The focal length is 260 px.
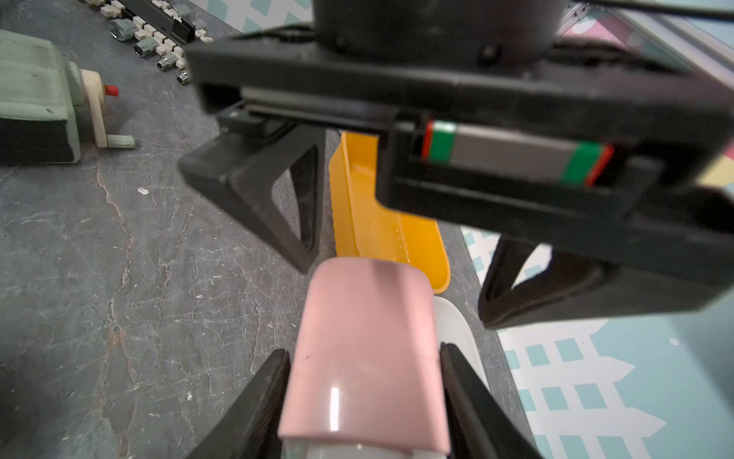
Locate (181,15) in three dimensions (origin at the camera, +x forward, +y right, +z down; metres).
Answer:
(0.360, -0.253, -0.270)

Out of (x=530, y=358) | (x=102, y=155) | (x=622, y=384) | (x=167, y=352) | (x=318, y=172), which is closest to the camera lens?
(x=318, y=172)

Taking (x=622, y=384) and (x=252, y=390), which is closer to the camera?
(x=252, y=390)

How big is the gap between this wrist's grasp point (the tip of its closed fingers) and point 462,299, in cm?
42.7

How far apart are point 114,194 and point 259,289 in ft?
0.481

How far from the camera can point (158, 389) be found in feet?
0.611

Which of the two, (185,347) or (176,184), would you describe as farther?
(176,184)

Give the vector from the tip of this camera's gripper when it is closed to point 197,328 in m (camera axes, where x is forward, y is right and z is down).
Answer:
(0.122, -0.140, 0.033)

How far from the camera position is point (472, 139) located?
52 millimetres

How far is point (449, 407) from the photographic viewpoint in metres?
0.080

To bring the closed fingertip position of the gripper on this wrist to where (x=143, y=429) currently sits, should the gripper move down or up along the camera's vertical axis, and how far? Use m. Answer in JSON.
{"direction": "down", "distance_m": 0.080}

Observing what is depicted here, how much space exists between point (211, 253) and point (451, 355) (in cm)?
24.2

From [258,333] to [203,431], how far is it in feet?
0.239

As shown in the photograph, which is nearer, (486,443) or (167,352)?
(486,443)

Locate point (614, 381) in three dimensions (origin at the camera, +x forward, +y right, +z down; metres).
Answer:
(0.380, 0.376, 0.221)

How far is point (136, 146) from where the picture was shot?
25.5cm

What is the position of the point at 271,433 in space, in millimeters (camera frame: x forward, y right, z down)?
(76, -27, 58)

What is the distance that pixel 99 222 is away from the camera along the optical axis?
0.689 ft

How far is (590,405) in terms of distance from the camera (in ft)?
1.295

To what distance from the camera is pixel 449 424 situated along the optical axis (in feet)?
0.255

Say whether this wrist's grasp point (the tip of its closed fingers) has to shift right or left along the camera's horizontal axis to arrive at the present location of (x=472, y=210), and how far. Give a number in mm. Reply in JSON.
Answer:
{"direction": "right", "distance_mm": 26}

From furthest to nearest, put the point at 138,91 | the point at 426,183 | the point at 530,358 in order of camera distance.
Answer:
1. the point at 530,358
2. the point at 138,91
3. the point at 426,183

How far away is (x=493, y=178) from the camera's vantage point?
55mm

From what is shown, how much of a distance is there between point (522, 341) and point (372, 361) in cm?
53.6

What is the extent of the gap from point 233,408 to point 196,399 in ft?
0.588

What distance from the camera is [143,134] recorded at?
26.4cm

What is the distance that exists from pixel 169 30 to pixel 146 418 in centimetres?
39.8
